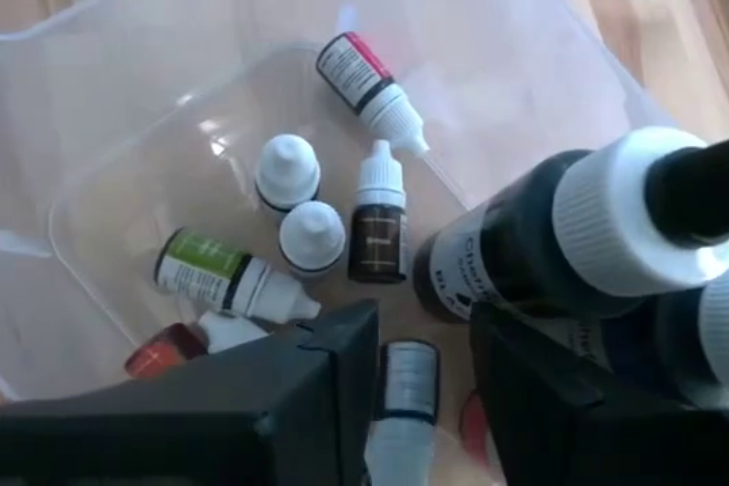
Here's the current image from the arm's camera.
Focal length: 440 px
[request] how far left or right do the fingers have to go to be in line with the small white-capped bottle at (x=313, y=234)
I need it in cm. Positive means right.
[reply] -3.2
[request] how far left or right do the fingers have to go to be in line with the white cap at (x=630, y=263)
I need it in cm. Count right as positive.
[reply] 2.4
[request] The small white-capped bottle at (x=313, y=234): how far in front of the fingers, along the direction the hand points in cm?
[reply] 2.3
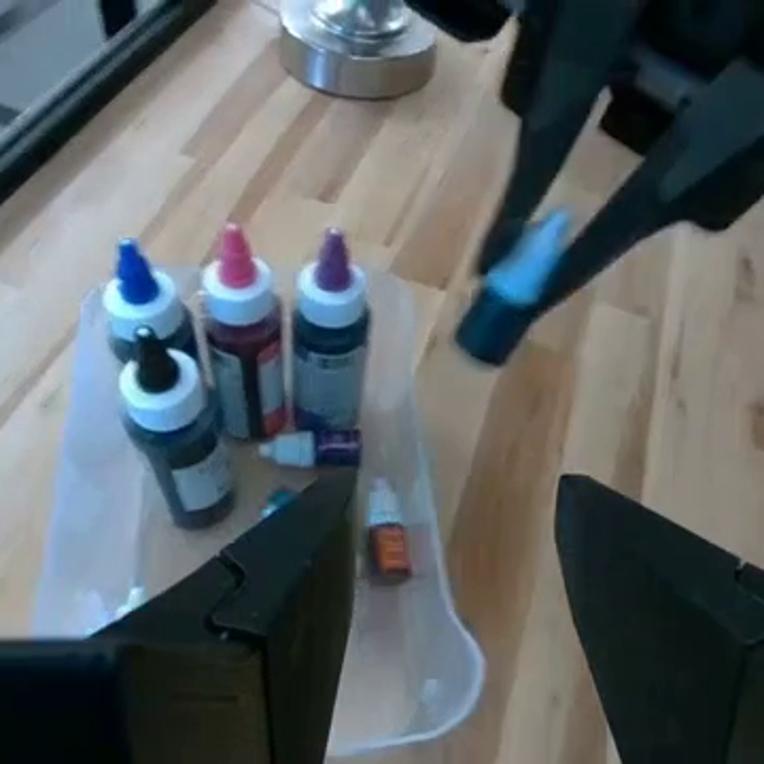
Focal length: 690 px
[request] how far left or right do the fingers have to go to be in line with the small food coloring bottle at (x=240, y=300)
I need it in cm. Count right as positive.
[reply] -7.7
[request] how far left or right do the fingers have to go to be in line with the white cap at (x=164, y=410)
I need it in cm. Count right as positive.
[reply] -9.7
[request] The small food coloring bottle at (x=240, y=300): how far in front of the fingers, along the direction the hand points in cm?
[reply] 17.2
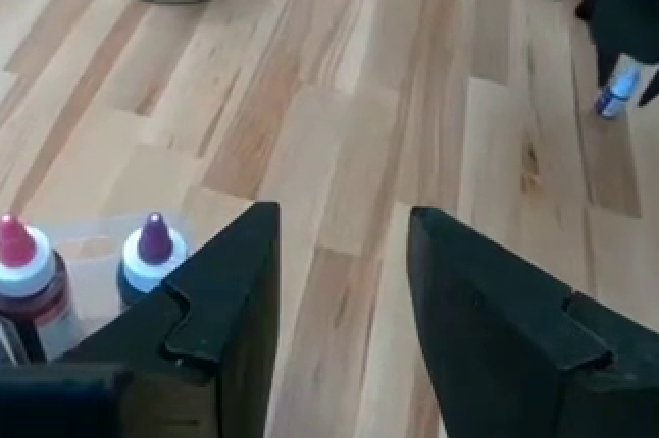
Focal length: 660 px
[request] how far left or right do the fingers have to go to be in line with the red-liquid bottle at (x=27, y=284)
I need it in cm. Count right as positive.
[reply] -12.4
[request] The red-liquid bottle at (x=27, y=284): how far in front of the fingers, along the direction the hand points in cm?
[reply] 14.1
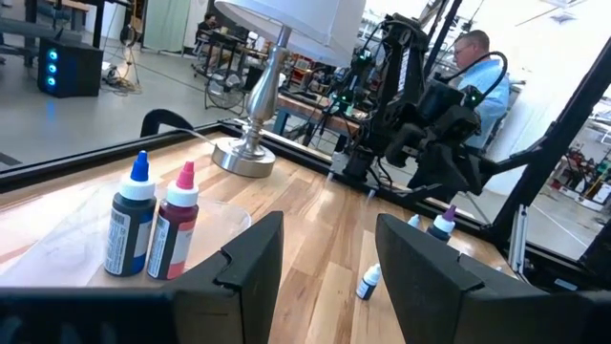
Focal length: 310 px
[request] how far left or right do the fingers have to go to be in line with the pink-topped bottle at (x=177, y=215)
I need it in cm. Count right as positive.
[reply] -12.7
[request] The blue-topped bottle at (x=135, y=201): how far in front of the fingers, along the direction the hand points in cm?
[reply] 13.9
